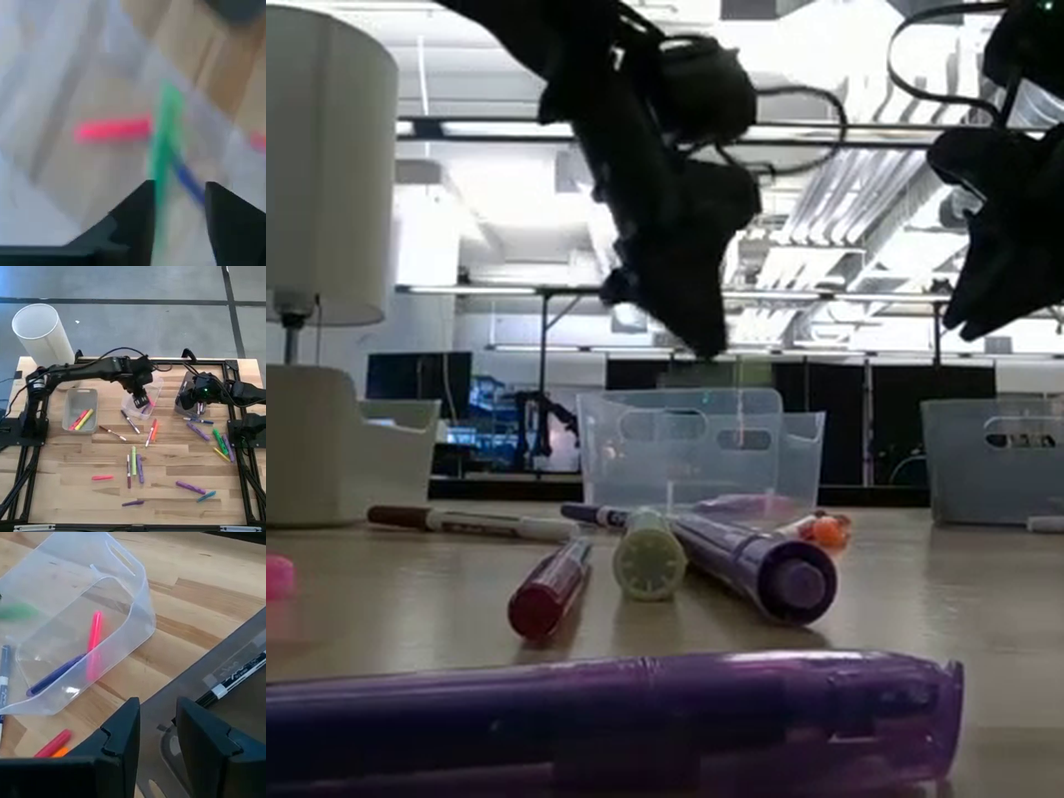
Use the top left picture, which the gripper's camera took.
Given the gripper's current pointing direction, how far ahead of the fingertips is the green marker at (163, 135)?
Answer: Approx. 11.4 cm.
